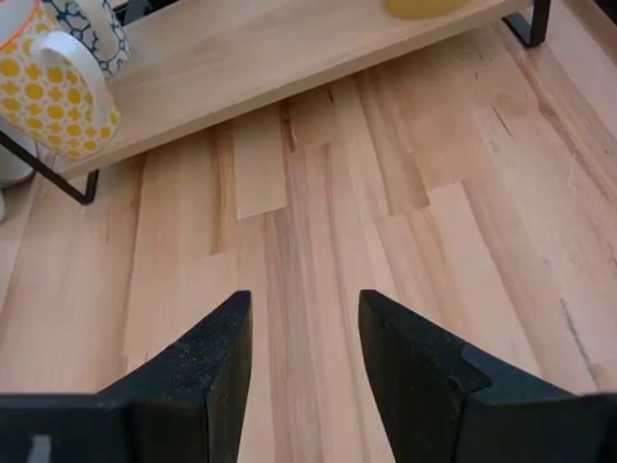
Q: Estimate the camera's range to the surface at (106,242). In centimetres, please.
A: Around 35 centimeters
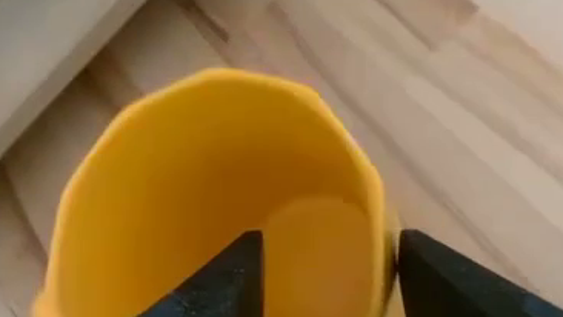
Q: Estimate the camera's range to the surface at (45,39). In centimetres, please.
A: Around 24 centimeters
